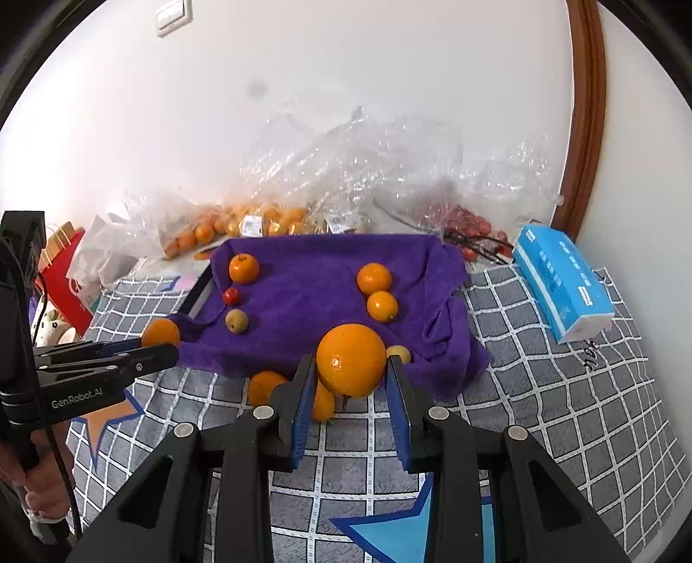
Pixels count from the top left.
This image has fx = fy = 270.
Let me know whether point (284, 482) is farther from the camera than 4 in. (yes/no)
Yes
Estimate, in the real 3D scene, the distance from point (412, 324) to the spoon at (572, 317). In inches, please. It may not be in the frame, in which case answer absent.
absent
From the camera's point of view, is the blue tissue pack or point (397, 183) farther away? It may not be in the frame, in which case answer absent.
point (397, 183)
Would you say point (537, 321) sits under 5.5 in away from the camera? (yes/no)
No
